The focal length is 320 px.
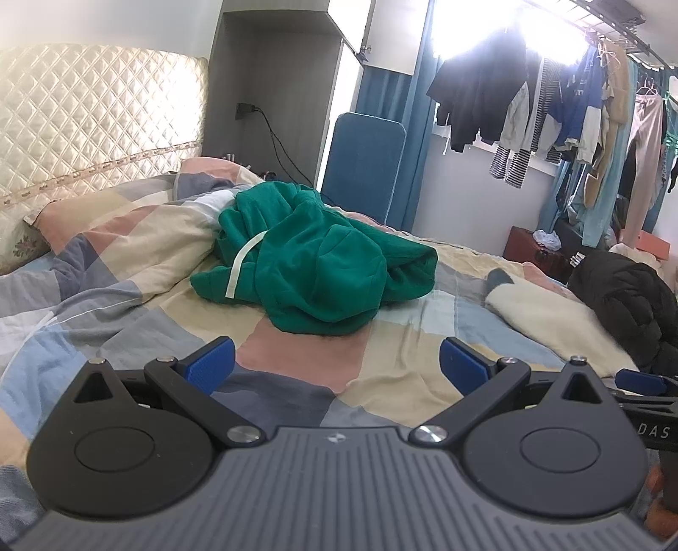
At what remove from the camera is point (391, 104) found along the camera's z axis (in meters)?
2.346

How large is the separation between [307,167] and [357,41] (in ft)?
2.974

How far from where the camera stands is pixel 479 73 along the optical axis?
132.0 centimetres

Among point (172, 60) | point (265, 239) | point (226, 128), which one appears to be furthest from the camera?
point (226, 128)

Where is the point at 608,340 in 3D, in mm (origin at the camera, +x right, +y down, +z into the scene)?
(683, 184, 574)

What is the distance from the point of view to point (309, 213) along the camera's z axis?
743mm

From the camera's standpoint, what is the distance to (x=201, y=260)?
67.8 centimetres

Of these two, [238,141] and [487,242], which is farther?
[487,242]

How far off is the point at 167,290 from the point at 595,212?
211.7cm

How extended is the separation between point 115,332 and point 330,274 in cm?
39.5

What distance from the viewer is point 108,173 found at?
2.594 feet

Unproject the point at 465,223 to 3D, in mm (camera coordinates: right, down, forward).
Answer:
(1160, -408, 2743)

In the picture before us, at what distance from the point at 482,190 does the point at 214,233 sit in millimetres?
2509

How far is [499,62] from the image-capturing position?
1.227m

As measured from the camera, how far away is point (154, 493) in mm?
38

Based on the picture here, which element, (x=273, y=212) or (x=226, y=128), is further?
(x=226, y=128)

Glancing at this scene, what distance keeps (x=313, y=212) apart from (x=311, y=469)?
715mm

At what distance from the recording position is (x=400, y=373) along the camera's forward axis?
0.498 m

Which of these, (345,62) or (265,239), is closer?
(265,239)

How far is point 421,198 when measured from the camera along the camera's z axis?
2767 mm

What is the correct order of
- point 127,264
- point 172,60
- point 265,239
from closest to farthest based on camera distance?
point 127,264 → point 265,239 → point 172,60

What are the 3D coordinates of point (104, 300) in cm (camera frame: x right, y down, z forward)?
(-39.9, 5.5, 44.0)

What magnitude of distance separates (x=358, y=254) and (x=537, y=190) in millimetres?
2604
